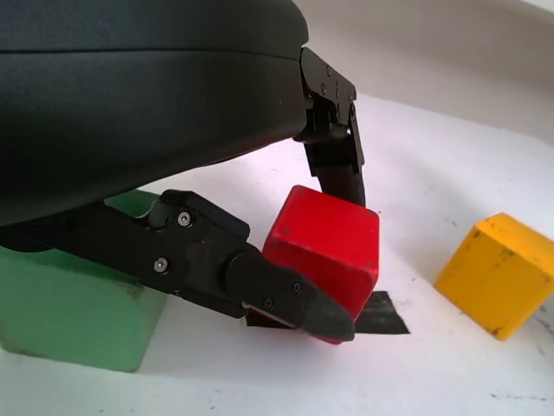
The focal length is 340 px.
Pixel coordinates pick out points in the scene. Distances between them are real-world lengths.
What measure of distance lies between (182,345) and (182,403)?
0.072 feet

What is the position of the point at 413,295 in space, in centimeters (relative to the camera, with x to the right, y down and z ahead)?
(7.9, 5.1, 19.9)

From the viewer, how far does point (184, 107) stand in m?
0.057

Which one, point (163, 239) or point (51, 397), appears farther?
point (51, 397)

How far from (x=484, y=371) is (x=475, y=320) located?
33mm

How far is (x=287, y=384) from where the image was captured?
135mm

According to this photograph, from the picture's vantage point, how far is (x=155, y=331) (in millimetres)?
139

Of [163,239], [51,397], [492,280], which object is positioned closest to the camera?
[163,239]

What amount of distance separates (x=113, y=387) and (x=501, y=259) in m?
0.184

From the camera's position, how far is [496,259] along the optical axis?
0.576 feet

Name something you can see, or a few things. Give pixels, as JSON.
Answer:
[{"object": "green block", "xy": [76, 314]}]

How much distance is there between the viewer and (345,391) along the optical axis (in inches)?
5.48

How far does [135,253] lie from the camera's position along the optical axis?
0.075 m

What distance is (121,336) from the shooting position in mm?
113

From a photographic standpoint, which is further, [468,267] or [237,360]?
[468,267]

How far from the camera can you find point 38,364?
119 mm

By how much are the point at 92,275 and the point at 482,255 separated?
18.2 cm

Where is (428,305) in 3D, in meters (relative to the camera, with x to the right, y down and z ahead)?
(0.086, 0.056, 0.195)
